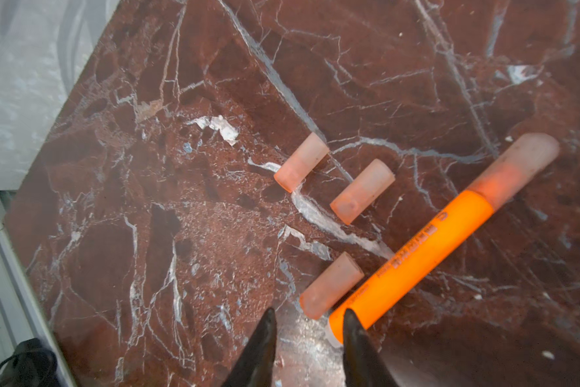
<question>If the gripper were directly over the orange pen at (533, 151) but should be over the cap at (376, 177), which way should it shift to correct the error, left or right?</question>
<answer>left</answer>
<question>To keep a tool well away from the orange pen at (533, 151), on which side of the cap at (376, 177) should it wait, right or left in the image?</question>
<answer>left</answer>
